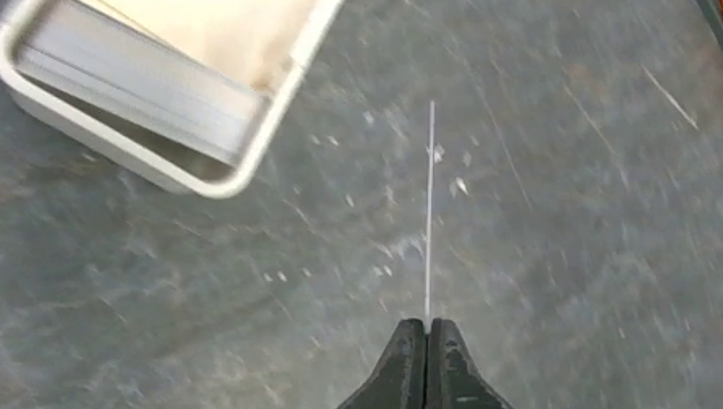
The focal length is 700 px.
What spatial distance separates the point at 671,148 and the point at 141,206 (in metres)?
0.39

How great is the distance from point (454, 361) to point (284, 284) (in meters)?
0.25

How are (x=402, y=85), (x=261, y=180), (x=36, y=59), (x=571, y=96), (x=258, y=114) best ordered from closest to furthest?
(x=36, y=59) → (x=258, y=114) → (x=261, y=180) → (x=402, y=85) → (x=571, y=96)

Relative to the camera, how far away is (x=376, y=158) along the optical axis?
0.39m

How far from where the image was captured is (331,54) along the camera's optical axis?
38.6 centimetres

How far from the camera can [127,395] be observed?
0.31 meters

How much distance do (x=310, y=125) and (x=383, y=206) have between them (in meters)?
0.06

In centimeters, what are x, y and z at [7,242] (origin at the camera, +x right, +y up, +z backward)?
(-14.3, -1.6, -30.1)

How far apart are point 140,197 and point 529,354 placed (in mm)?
242

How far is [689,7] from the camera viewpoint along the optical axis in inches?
21.65

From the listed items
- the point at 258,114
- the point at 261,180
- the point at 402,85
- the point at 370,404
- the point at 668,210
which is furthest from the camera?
the point at 668,210

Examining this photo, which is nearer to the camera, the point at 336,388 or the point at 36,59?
the point at 36,59

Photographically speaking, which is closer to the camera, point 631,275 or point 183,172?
point 183,172

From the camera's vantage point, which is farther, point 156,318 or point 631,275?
point 631,275

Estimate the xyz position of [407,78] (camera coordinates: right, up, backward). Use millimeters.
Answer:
(27, 72, -407)

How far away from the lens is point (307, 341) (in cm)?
35.4

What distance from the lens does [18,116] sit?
0.31 metres

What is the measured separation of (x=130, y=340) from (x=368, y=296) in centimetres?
12.0

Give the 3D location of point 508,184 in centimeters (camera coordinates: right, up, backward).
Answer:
(9.2, 1.2, -43.1)

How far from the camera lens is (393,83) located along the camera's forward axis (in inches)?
15.84

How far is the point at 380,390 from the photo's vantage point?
100 millimetres

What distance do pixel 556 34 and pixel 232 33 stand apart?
23.0 cm

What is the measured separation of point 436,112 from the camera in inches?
16.28
